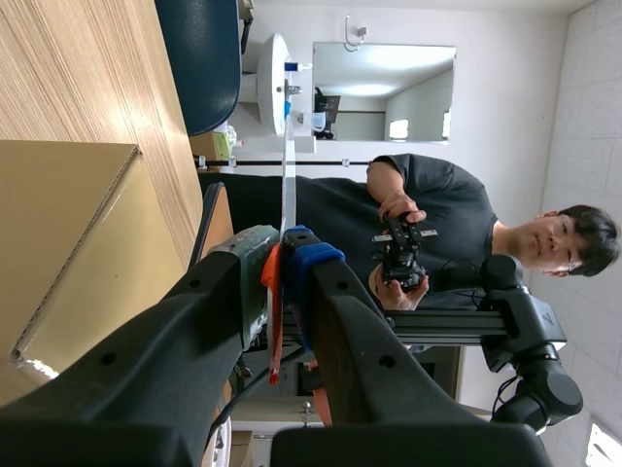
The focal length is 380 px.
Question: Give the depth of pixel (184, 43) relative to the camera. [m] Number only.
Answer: 0.48

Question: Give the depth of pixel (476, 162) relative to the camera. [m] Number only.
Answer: 2.60

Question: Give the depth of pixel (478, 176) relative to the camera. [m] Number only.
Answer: 2.62

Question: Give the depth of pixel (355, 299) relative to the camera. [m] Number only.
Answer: 0.08

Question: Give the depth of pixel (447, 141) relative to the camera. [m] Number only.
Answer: 2.57

